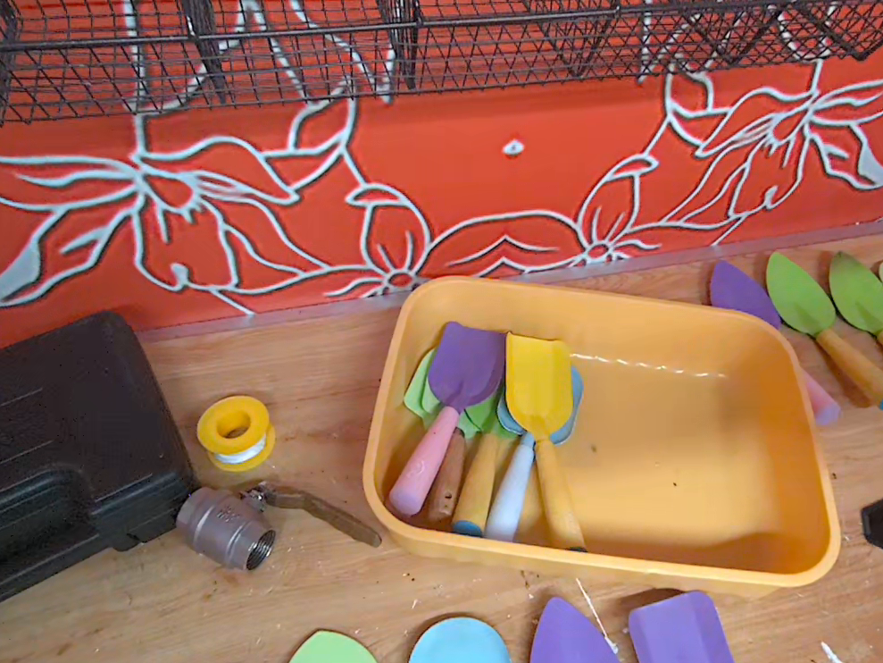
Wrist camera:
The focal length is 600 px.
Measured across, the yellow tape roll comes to 6 centimeters.
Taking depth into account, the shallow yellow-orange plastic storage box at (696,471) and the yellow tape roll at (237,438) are 40 centimeters apart.
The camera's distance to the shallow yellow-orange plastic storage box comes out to 54 centimeters.
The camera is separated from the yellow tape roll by 50 centimeters.
